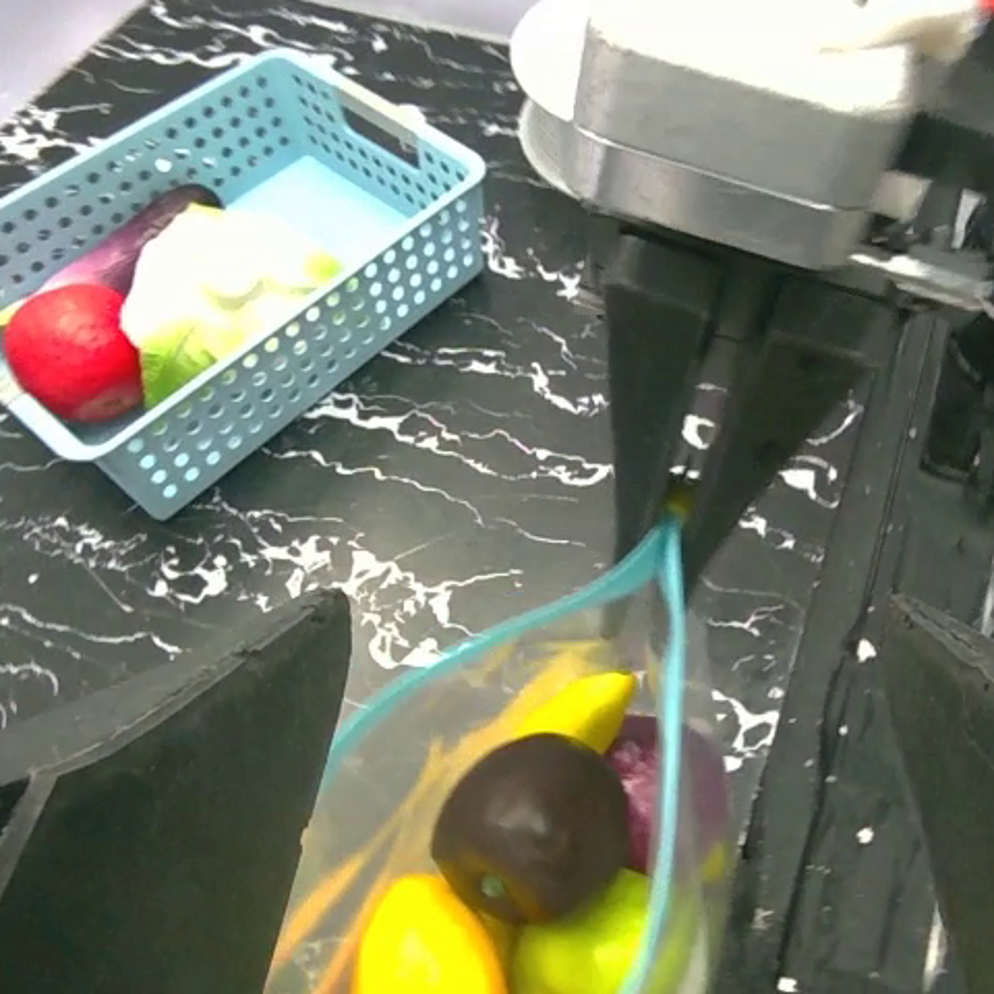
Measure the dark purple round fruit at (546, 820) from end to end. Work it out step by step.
Actual size ≈ 6.2 cm
Edges: (458, 895), (609, 769)
Apparent size = √((609 - 458)² + (895 - 769)²) = 197 px
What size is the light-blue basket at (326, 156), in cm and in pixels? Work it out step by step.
Actual size ≈ 29.7 cm
Edges: (6, 409), (392, 106)
Apparent size = √((392 - 6)² + (409 - 106)²) = 491 px
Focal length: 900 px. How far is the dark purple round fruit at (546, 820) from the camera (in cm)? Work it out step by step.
Depth = focal length × actual size / apparent size = 900 × 6.2 / 197 = 28.3 cm
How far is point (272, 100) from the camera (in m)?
0.632
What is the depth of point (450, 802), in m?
0.298
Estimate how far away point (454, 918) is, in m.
0.284
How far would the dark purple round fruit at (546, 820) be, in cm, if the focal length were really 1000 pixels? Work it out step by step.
Depth = focal length × actual size / apparent size = 1000 × 6.2 / 197 = 31.5 cm
